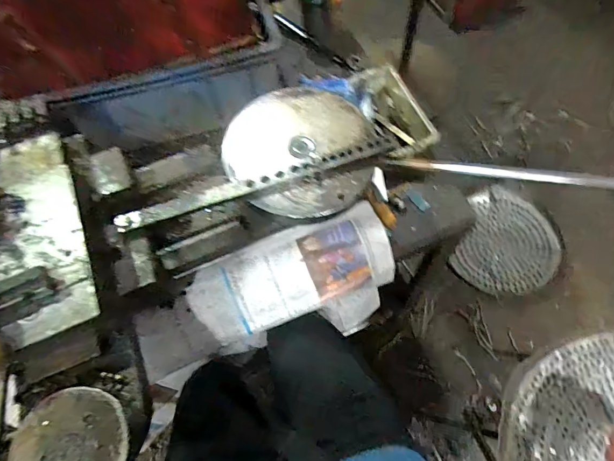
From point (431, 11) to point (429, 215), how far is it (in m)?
1.512

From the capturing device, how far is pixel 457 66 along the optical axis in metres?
1.808

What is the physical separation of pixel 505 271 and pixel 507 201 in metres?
0.241

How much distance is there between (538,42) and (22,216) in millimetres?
2013

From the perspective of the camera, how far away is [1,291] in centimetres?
36.4

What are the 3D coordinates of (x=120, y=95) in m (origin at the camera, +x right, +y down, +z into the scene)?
(-0.271, -0.198, 0.600)

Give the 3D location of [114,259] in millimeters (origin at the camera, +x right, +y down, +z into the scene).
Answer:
(-213, 33, 455)

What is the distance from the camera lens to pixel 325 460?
51.9 centimetres

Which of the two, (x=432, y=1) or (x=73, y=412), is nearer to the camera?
(x=73, y=412)

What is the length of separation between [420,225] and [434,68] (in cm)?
149.1

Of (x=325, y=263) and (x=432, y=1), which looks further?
(x=432, y=1)

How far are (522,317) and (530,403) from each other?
802 mm

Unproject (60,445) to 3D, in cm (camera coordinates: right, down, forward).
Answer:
(-20.7, 18.1, 34.9)

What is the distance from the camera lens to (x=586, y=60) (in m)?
1.661

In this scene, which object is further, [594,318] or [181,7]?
[594,318]

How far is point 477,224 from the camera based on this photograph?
52.91 inches

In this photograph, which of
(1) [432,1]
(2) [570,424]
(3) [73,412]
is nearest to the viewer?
(3) [73,412]

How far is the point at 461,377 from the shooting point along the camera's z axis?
119.6 cm

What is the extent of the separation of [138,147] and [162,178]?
189 mm

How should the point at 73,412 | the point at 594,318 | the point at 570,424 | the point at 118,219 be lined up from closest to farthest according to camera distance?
the point at 73,412, the point at 118,219, the point at 570,424, the point at 594,318

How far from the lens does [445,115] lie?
1911mm

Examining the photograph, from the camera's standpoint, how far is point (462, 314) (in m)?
1.234

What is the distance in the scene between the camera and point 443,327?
1226 mm
